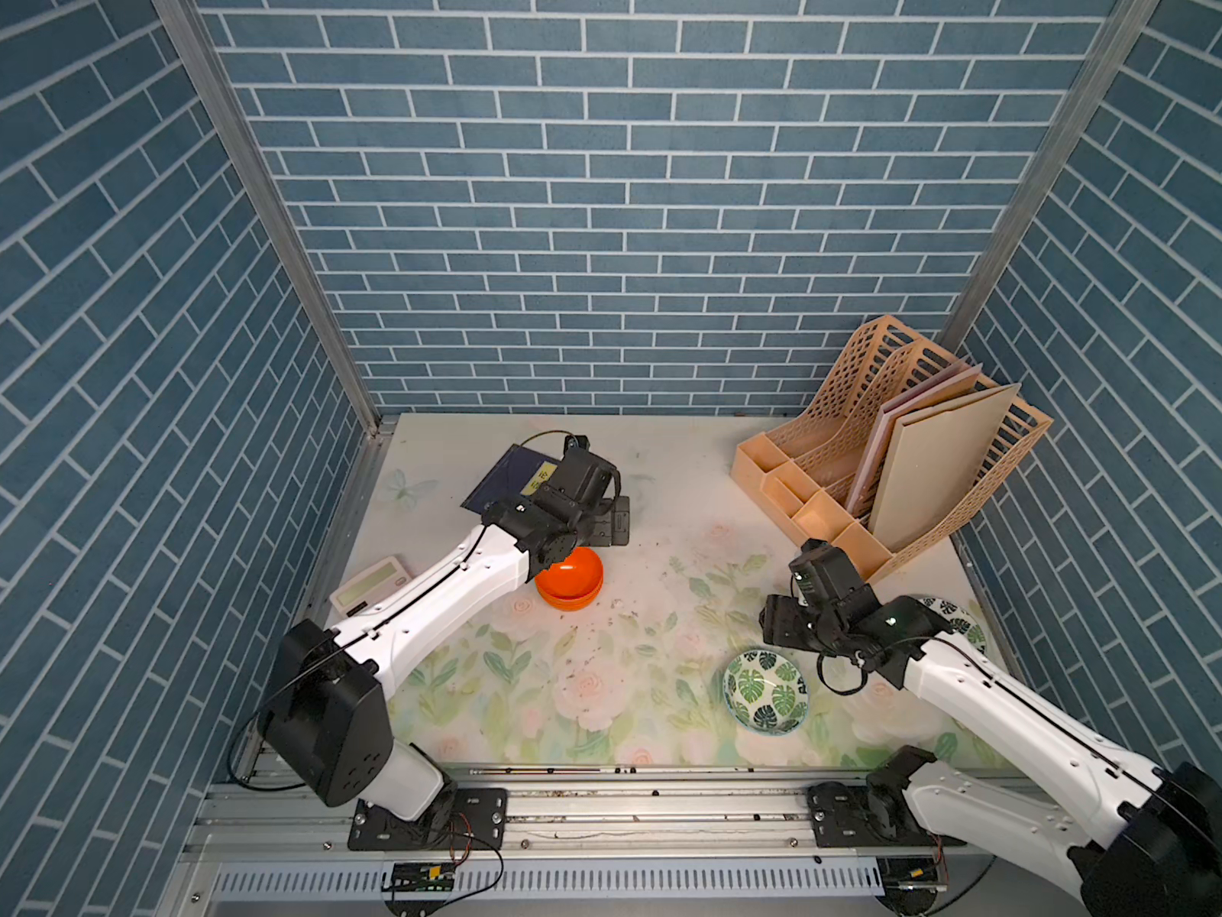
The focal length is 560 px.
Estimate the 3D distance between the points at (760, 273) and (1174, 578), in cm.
71.3
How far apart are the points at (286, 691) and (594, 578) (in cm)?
52.0
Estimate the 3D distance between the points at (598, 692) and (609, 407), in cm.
62.2
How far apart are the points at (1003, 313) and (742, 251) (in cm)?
46.5
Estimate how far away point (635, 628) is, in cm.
93.1
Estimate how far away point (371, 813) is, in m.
0.749
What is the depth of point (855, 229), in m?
0.941
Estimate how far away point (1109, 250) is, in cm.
76.4
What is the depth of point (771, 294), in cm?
103.8
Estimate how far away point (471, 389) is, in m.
1.211
